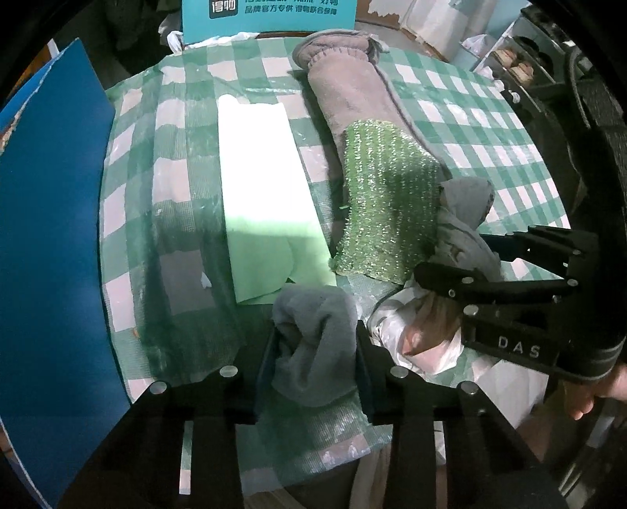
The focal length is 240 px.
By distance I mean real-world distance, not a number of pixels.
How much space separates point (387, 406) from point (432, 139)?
26.8 centimetres

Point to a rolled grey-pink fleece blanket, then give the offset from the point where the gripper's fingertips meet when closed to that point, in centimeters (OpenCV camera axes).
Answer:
(352, 90), offset (3.1, -16.6, 1.5)

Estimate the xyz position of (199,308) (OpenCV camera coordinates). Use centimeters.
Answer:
(-6.3, 2.5, 12.2)

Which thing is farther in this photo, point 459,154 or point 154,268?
point 459,154

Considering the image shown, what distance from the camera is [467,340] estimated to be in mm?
87

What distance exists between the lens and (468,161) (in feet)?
0.741

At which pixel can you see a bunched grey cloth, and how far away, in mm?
(313, 325), 99 mm

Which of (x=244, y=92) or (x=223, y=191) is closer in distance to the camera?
(x=223, y=191)

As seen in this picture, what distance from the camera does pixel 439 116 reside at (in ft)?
0.764

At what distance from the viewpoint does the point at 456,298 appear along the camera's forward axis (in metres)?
0.113

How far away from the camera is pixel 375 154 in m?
0.134

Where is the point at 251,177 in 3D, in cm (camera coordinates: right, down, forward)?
(-4.1, -5.8, 15.1)

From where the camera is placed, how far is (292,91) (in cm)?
18.9

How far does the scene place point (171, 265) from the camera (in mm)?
122

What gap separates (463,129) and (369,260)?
0.871 ft

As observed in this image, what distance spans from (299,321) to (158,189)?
123mm

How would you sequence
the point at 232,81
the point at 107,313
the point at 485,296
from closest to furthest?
the point at 485,296 < the point at 107,313 < the point at 232,81

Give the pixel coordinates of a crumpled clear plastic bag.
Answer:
(423, 333)

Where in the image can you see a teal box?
(270,15)

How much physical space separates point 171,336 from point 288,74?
0.257 meters

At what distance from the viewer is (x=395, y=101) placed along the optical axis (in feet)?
0.548

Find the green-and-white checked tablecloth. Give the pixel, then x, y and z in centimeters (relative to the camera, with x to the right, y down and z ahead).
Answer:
[489, 129], at (27.5, -20.8, 25.2)

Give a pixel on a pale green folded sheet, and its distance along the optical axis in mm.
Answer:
(266, 188), 153 mm
